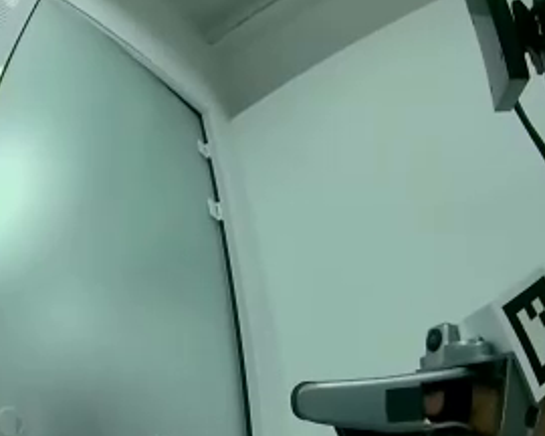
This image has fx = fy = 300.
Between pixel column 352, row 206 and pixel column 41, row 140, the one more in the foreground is pixel column 41, row 140.
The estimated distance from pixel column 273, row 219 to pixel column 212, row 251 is 0.40 m.
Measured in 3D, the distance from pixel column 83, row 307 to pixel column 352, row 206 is 1.02 m.
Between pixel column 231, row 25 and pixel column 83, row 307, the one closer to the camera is pixel column 83, row 307.
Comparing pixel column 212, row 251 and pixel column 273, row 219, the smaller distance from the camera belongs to pixel column 212, row 251.
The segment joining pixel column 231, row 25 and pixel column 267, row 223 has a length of 1.87 m.
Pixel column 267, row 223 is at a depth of 1.35 m.
